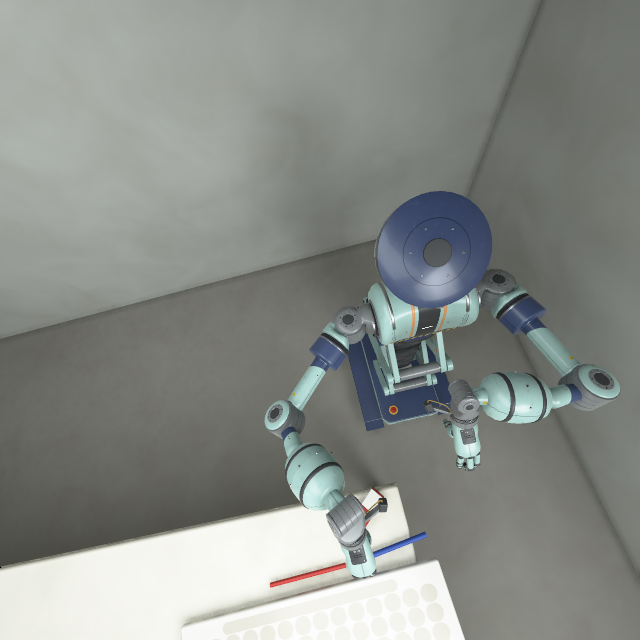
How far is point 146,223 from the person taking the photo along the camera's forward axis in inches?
70.06

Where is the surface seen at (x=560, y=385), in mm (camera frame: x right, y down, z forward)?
(588, 160, 751)

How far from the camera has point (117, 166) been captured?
1.444m

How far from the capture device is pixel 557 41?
3.817ft

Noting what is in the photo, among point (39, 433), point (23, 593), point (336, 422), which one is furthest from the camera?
point (39, 433)

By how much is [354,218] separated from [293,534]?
1.796m

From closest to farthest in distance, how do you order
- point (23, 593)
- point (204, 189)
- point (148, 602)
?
point (148, 602), point (23, 593), point (204, 189)

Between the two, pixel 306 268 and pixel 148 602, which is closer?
pixel 148 602

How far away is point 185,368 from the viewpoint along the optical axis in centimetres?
218.8

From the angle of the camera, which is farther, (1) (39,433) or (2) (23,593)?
(1) (39,433)

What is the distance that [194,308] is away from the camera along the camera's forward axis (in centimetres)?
236.9

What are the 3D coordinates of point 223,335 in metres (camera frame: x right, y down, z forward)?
(-0.704, 0.113, 2.241)

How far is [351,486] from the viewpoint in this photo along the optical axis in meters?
1.747

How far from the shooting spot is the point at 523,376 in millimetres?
719

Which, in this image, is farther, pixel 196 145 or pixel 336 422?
pixel 336 422

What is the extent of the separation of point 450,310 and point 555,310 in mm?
1033

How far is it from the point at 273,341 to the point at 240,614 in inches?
55.97

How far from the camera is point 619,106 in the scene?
3.293ft

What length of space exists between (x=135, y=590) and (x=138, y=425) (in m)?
1.185

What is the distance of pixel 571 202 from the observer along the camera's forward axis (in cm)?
128.1

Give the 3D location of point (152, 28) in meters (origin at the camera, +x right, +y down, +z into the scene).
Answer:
(-0.568, -0.988, 1.042)

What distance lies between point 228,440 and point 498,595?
161.5 cm

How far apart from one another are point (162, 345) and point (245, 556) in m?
1.654
